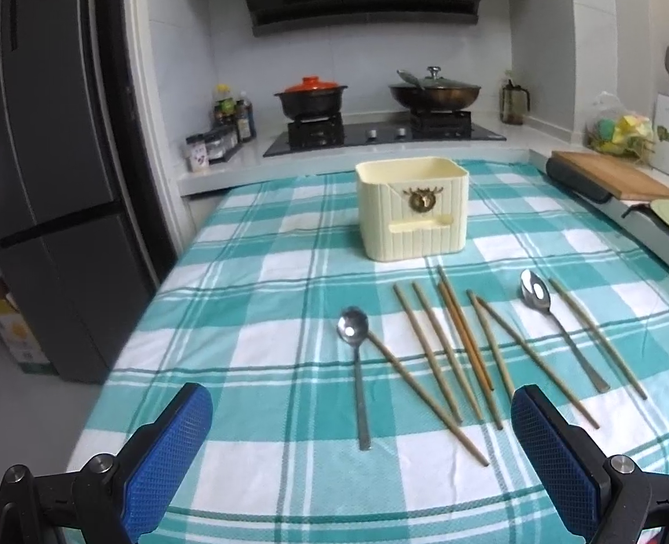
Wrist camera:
When you look at this picture and think about how far things are from the camera, which would you say is nearer, pixel <240, 72> or the cream utensil holder at <412, 207>?
the cream utensil holder at <412, 207>
What's the camera depth reading for the teal checked tablecloth at <259, 318>?
0.448 m
Checking: how far is pixel <156, 148> from my camera right now?
0.826 m
the depth at pixel <485, 61>?
1.221 m
